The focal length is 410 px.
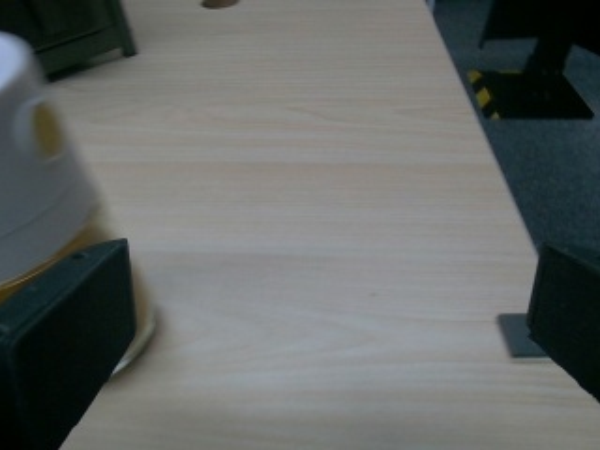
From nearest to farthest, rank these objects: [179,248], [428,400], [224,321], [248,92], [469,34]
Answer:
[428,400], [224,321], [179,248], [248,92], [469,34]

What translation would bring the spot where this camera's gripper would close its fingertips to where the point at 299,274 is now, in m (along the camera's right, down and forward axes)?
(-0.007, 0.020, 0.118)

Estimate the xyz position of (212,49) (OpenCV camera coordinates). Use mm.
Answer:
(-97, -194, 448)

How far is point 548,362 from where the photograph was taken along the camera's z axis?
191mm

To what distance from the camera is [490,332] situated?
0.667ft

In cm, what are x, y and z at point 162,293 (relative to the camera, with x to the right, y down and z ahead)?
(-7.6, 3.8, 22.3)

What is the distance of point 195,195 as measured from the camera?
28.1 cm

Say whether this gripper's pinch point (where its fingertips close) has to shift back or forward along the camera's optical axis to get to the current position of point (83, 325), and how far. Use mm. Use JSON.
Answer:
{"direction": "back", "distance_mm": 42}

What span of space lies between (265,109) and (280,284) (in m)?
0.191

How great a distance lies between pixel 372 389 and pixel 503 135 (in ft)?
4.670

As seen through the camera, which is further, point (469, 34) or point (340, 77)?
point (469, 34)

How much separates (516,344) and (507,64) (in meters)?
1.754

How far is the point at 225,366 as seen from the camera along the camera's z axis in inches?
7.57

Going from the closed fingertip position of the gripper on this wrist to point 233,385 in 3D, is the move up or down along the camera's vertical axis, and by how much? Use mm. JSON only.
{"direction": "down", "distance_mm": 65}

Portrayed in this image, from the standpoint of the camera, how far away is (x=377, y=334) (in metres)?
0.204

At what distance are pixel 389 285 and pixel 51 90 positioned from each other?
376 mm

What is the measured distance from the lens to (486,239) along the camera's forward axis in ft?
0.811

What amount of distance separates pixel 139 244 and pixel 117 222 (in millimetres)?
29

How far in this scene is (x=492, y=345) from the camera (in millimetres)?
198

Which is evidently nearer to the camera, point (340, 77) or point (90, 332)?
point (90, 332)

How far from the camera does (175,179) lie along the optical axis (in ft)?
0.967

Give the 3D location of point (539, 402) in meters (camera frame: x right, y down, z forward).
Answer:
(0.104, 0.078, 0.179)

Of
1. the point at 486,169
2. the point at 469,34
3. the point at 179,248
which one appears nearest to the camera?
the point at 179,248

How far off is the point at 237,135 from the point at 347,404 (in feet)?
0.748

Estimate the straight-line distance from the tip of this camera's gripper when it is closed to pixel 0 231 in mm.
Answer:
98

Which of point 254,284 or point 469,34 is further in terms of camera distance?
point 469,34

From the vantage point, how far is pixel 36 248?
0.131 metres
